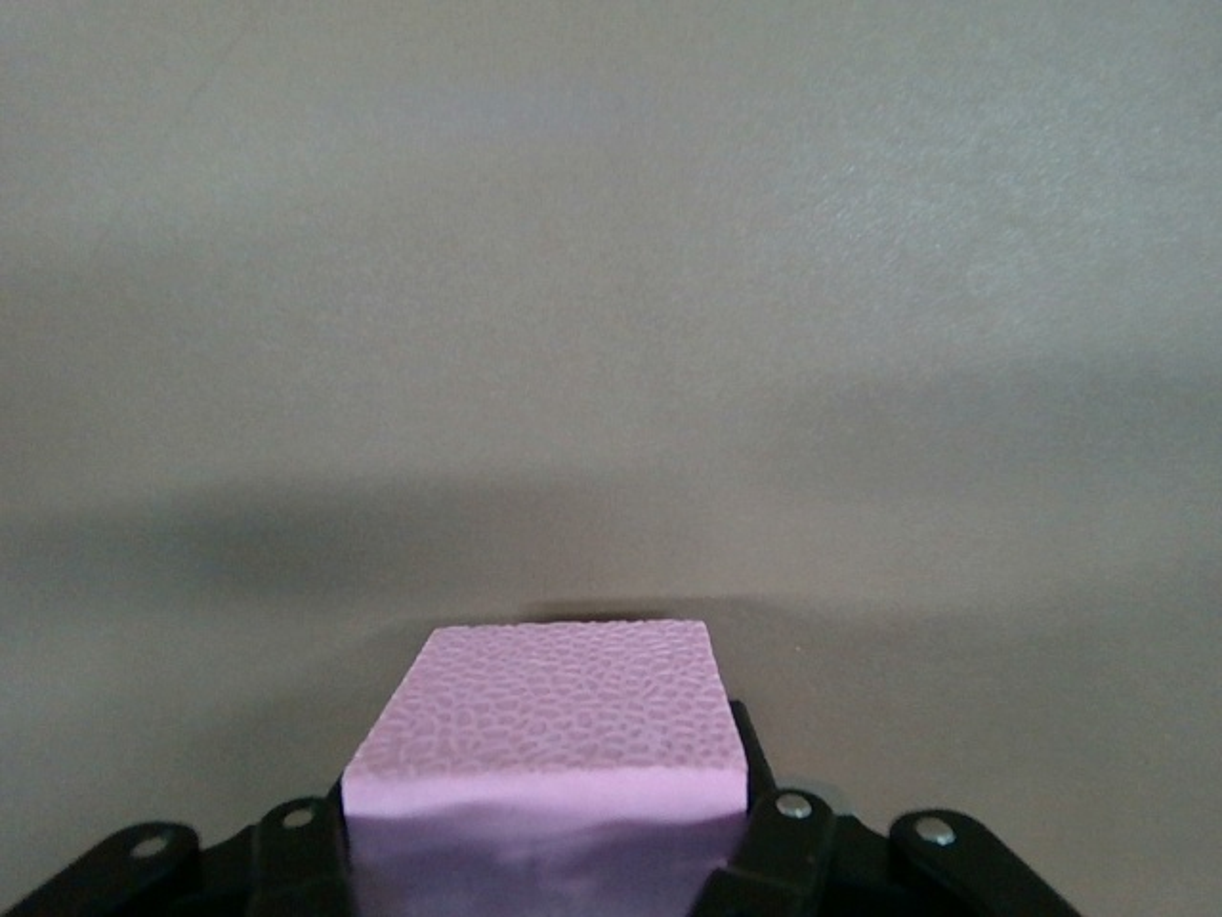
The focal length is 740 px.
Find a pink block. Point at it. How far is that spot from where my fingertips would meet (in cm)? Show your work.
Where the fingertips would meet: at (567, 730), depth ≈ 16.4 cm
Pink block: at (548, 768), depth ≈ 10.6 cm
Forward = object depth − fingertip depth = 10.6 − 16.4 = -5.8 cm
Right of the fingertips ≈ 0.1 cm
Down from the fingertips ≈ -1.5 cm
Distance = √(forward² + right² + down²) = √((-5.8)² + 0.1² + (-1.5)²) = 6.0 cm
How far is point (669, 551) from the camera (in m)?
0.187
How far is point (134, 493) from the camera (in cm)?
19.3
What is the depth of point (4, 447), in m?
0.194
